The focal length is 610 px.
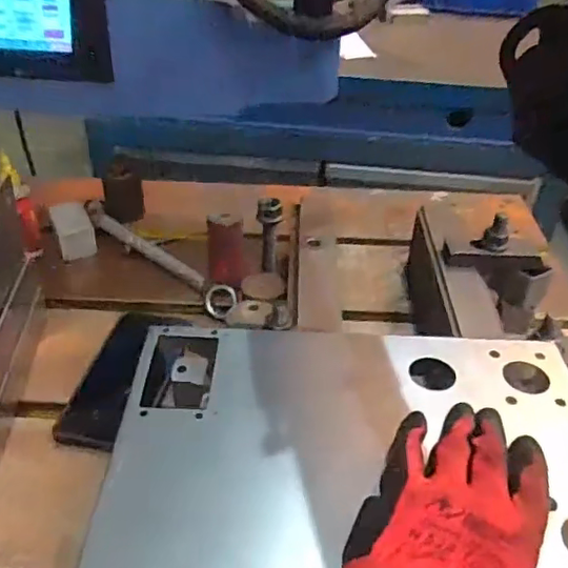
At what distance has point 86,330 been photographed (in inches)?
26.51

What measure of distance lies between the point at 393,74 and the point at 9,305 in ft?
3.110

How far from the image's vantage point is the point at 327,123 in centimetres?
127.6

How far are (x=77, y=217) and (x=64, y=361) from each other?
21.0 centimetres

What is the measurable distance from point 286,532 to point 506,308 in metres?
0.404

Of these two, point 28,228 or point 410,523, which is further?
point 28,228

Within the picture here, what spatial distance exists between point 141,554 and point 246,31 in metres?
0.555

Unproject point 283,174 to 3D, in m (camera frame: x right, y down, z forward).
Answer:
(-0.001, -0.242, 1.343)

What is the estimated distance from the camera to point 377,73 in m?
1.236

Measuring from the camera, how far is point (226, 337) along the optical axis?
44.9 cm

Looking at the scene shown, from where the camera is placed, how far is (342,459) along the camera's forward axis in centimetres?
36.6

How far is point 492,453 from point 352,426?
0.087 m

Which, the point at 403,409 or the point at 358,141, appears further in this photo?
the point at 358,141

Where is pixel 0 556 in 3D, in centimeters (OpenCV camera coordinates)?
(-20.1, 19.4, 43.2)

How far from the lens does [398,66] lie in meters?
1.242

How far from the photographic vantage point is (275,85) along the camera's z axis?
0.731 metres

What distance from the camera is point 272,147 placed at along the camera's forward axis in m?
1.309

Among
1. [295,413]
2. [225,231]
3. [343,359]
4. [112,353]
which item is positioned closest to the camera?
[295,413]

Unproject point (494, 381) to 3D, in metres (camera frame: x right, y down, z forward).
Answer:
(0.145, 0.067, 0.420)

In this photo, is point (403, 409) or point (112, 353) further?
point (112, 353)

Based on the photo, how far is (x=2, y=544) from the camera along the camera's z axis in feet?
1.428

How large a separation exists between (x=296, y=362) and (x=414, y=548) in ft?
0.540

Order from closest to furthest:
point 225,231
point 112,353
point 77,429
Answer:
point 77,429
point 112,353
point 225,231
